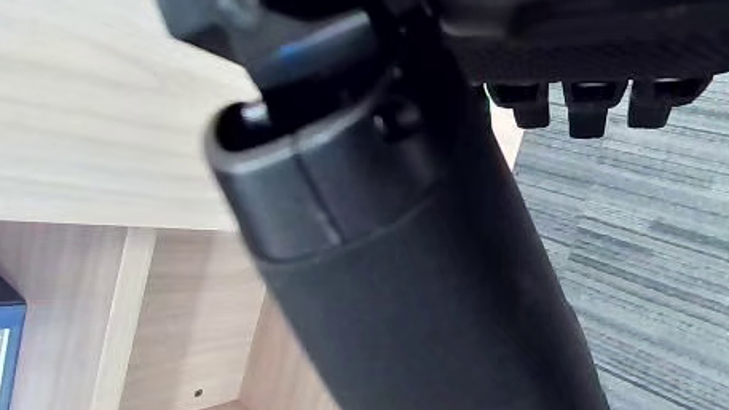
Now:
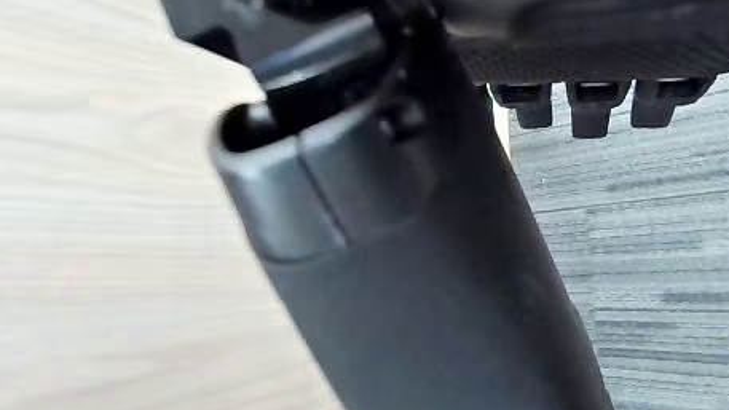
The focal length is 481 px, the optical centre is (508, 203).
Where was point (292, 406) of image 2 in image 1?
hidden
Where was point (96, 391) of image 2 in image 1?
[95, 75]
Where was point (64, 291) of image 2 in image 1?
out of view
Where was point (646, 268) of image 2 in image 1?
[646, 192]
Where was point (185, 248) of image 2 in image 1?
out of view
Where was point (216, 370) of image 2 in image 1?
hidden
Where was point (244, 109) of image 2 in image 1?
on the gripper
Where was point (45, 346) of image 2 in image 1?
[52, 1]
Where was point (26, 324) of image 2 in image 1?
out of view
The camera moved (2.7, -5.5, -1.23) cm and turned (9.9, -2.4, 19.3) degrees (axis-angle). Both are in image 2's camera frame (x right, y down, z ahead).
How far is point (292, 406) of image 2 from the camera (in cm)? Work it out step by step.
Same point in image 1: hidden, so can't triangulate
Estimated depth ≈ 36.6 cm
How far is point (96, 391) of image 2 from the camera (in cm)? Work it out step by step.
Same point in image 1: (95, 75)
Lens distortion: small
Without the rotation = (95, 75) rotated by (-9.9, 2.4, -19.3) degrees = (126, 295)
Parallax in y = 295 - 391 = -96 px
Pixels from centre = 295 - 203 = 92 px
Depth = (focal length * move down - pixels from centre * move ahead) / parallax = (481 * (-5.5) - 92 * (-1.23)) / (-96) = (-2645.5 - (-113.16)) / (-96) = -2532.34 / (-96) = 26.4 cm
